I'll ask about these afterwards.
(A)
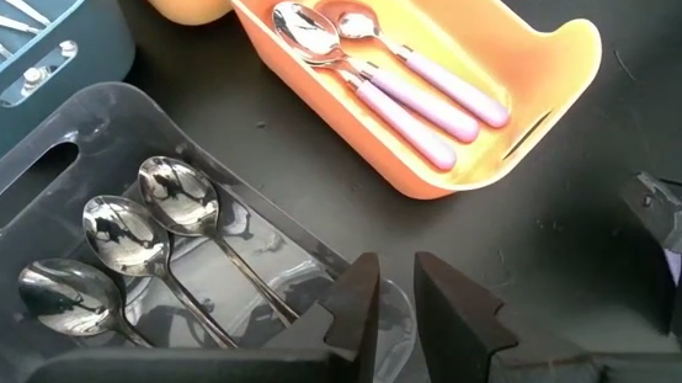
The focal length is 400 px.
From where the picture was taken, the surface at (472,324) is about 6.5 centimetres away.
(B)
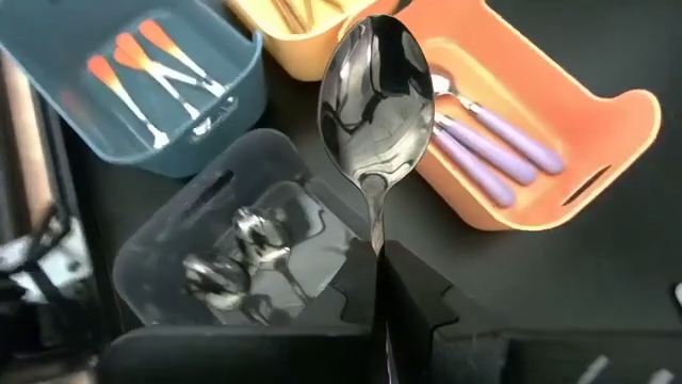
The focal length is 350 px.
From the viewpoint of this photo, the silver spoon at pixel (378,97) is 11.0 centimetres away.
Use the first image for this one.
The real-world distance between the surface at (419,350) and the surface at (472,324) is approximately 20.3 centimetres.
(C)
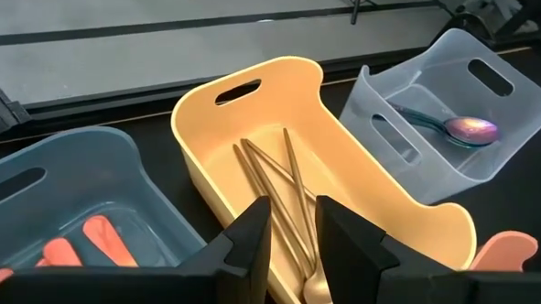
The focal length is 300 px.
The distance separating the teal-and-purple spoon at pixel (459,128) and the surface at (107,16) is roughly 173.0 centimetres.
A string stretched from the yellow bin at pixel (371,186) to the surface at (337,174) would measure 3.5 centimetres.
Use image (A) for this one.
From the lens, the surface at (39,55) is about 20.9 centimetres away.
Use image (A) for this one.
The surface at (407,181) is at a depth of 23.2 centimetres.
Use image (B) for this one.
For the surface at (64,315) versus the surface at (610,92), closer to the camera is the surface at (64,315).
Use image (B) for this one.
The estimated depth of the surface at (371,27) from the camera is 11.3 centimetres.
